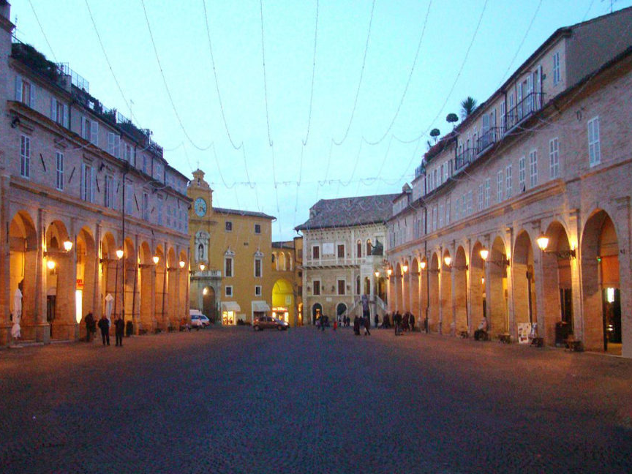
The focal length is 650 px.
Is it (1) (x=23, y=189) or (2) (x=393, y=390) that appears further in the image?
(1) (x=23, y=189)

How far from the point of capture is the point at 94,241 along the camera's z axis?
3806 cm

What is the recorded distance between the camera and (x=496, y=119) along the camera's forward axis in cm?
3560

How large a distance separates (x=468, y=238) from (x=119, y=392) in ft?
96.8

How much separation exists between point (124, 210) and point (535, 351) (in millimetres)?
28698

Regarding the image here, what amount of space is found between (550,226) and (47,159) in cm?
2423

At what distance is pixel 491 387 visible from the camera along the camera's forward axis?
49.1 feet

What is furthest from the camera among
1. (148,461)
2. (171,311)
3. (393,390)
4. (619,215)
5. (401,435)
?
(171,311)

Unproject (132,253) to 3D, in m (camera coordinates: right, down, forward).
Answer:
(-13.13, 1.18, 45.89)

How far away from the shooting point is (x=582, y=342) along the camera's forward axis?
2527cm

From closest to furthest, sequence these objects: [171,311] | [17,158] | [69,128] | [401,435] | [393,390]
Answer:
[401,435]
[393,390]
[17,158]
[69,128]
[171,311]

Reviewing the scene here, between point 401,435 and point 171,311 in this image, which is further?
point 171,311

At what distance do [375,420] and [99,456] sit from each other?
15.3 ft

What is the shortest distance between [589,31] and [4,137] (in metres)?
24.7

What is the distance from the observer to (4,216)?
90.5ft

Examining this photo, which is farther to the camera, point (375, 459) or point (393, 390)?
point (393, 390)

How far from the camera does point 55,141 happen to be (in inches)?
1300

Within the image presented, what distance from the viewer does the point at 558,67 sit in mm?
26981

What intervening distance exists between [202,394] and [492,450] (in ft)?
24.3

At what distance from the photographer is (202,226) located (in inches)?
3090

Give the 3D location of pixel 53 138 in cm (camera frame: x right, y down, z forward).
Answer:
(-1339, -502, 3283)

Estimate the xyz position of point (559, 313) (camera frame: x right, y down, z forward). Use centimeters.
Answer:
(1081, 339, 2889)

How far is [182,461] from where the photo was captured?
7.93m
